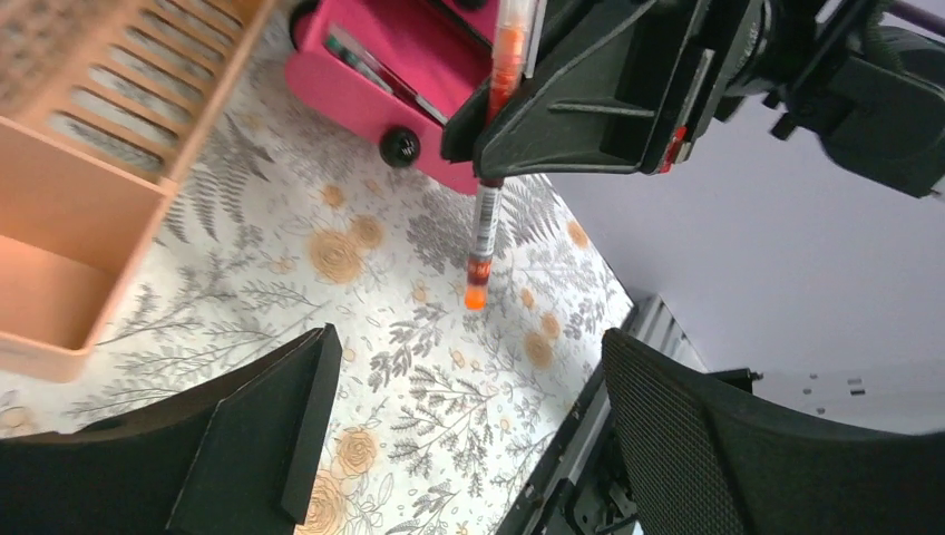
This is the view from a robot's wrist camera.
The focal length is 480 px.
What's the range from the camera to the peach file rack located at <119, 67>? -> 31.0cm
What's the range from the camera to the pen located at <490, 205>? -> 18.5cm
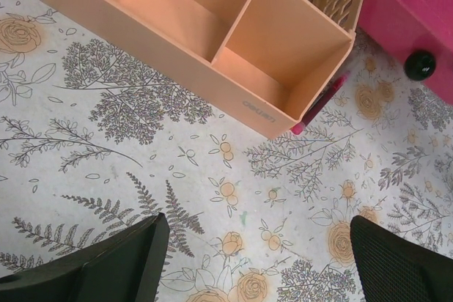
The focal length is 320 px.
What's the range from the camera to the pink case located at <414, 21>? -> 30.2cm
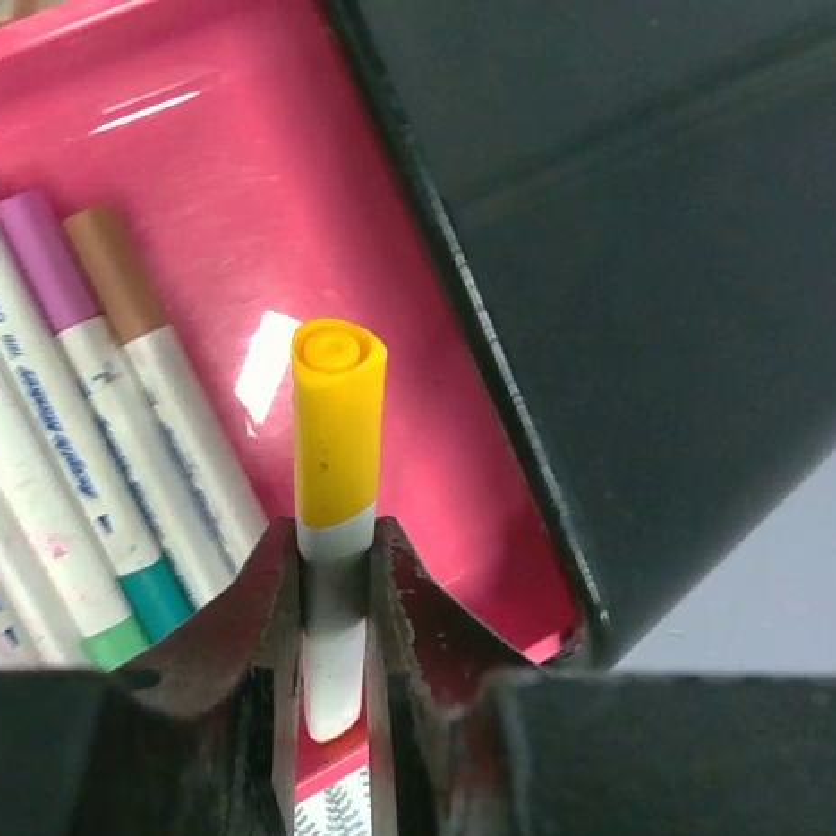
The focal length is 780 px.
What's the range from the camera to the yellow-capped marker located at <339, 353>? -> 9.8cm
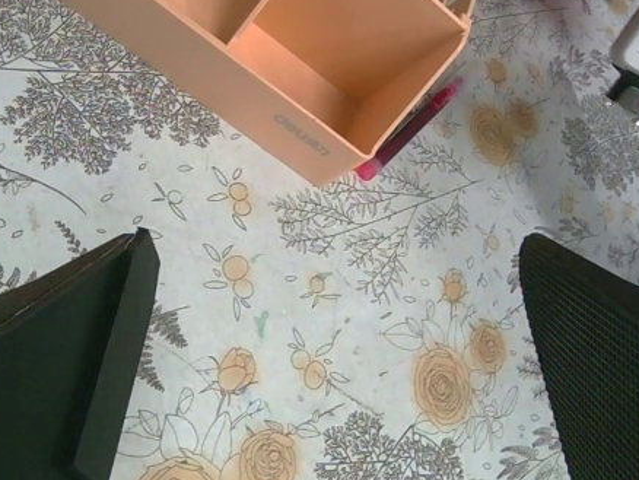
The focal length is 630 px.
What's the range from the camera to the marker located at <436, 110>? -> 38.3cm
